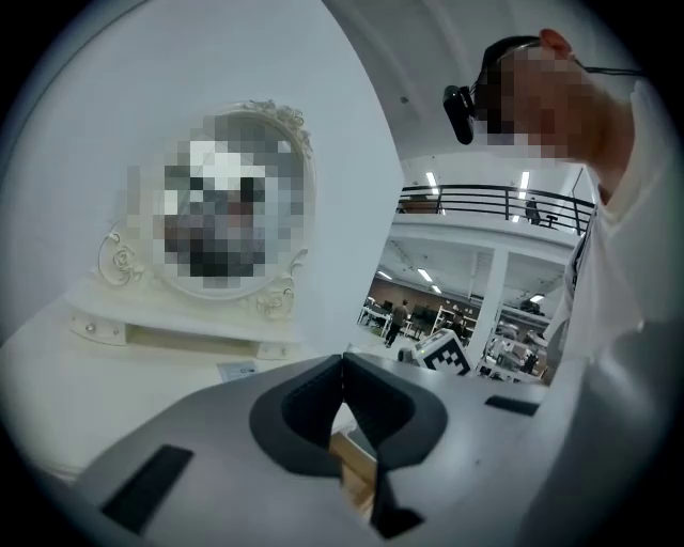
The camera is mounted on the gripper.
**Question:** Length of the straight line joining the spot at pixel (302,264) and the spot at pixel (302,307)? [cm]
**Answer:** 19.2 cm

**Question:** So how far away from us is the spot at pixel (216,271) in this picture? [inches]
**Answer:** 17.0 in

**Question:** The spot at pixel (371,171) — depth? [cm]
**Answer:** 81.5 cm

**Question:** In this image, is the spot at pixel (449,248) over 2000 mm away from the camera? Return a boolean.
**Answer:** true

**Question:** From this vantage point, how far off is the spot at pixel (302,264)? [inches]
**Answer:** 25.2 in

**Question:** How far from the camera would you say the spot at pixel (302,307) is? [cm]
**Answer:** 68.9 cm

